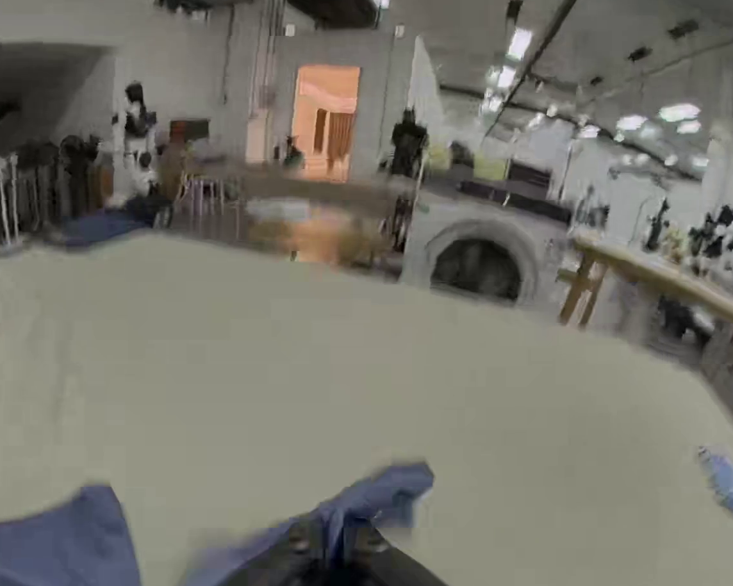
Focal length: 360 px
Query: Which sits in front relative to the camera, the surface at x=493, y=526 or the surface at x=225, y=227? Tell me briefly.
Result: That would be the surface at x=493, y=526.
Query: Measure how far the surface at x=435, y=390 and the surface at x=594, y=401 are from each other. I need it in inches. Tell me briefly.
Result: Around 11.6 in, point to point.
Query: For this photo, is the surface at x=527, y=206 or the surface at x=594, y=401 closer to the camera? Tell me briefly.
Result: The surface at x=594, y=401 is the nearer one.
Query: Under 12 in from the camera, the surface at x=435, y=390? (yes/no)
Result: No.
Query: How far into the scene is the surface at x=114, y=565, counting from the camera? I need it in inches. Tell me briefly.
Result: Roughly 6.5 in.
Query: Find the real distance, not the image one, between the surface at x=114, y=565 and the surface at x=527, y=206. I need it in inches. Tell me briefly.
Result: 54.7 in or so.
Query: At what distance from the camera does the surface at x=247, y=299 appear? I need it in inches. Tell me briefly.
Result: I'd estimate 25.4 in.
